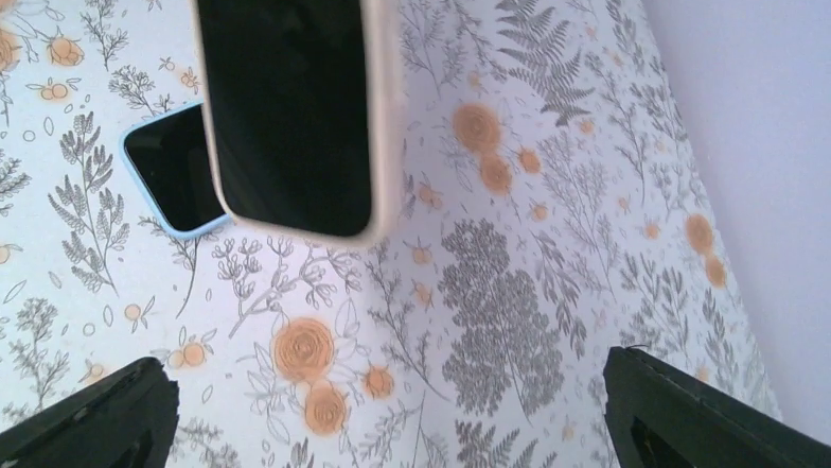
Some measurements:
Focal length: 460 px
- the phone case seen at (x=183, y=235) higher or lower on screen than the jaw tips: higher
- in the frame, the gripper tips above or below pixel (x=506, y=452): above
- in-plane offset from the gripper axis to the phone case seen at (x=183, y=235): 124 millimetres left / 52 millimetres down
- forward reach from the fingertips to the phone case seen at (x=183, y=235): 162 millimetres
